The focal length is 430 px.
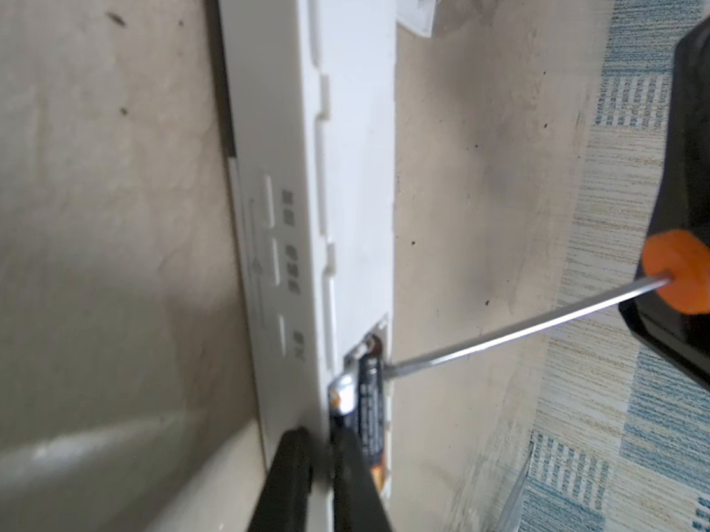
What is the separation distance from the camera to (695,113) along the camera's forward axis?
10.6 centimetres

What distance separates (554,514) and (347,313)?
2.467 ft

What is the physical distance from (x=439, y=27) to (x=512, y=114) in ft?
0.396

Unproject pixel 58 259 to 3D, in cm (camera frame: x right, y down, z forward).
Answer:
(-4.3, -0.1, 5.9)

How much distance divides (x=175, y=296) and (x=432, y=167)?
0.115 metres

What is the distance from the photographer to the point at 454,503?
31.8 cm

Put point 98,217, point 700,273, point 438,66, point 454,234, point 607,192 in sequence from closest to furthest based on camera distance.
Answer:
point 98,217, point 700,273, point 438,66, point 454,234, point 607,192

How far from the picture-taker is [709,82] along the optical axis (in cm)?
10.3

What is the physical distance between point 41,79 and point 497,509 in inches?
22.25

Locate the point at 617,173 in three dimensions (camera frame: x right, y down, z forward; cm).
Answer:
(36.4, -12.5, 62.1)

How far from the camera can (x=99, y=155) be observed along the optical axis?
0.059 m

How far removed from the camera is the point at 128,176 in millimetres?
64

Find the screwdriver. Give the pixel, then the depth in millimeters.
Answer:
[684,280], 114 millimeters

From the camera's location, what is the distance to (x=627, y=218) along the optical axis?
0.619 meters

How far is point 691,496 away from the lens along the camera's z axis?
0.614m

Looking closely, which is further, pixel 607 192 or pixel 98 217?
pixel 607 192

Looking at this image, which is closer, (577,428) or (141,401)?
(141,401)

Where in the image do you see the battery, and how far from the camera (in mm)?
(372,420), 103 mm

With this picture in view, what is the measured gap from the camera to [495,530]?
52.1 centimetres
